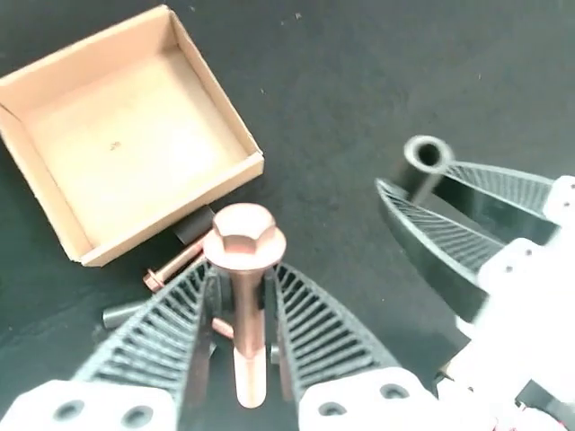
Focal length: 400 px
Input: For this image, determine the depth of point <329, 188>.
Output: The depth of point <329, 188> is 35.8 centimeters.
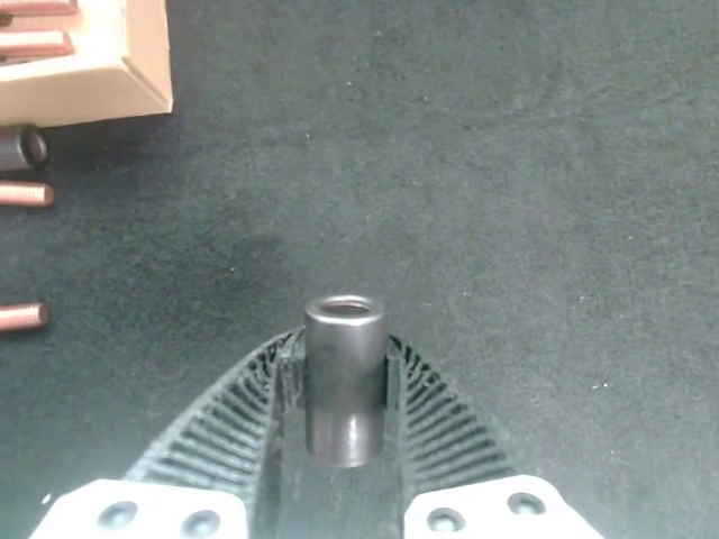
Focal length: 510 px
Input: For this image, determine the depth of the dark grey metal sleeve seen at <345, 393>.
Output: The depth of the dark grey metal sleeve seen at <345, 393> is 11.7 centimeters.
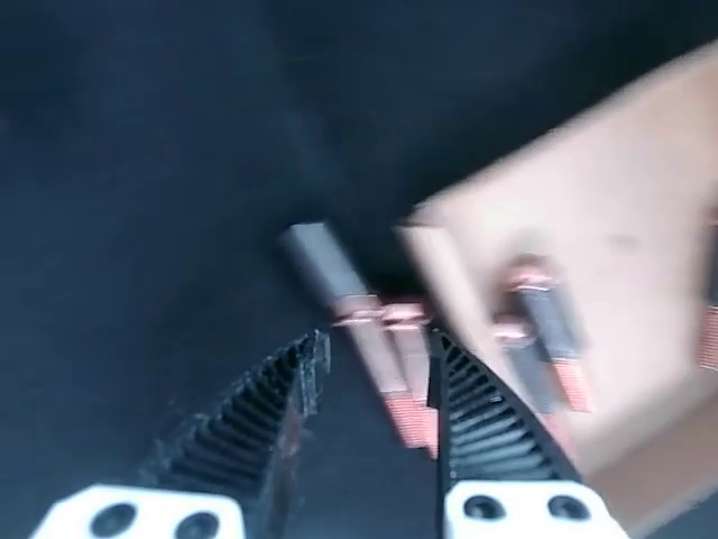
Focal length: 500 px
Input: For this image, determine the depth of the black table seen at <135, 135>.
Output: The depth of the black table seen at <135, 135> is 19.7 centimeters.
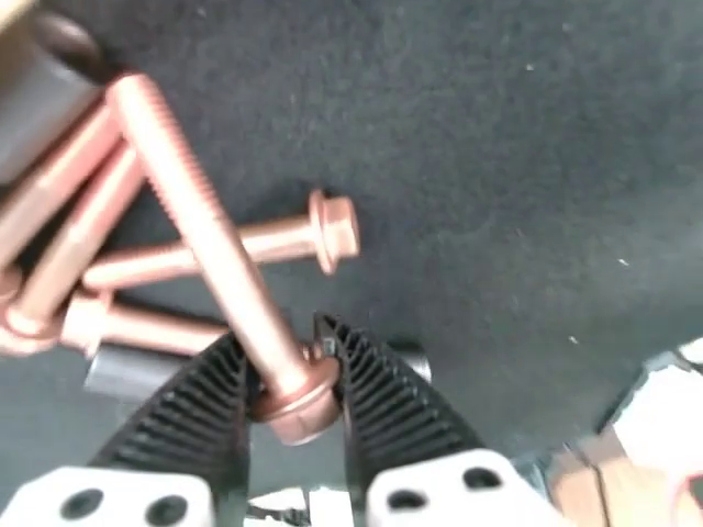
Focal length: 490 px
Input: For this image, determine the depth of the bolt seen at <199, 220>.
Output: The depth of the bolt seen at <199, 220> is 10.8 centimeters.
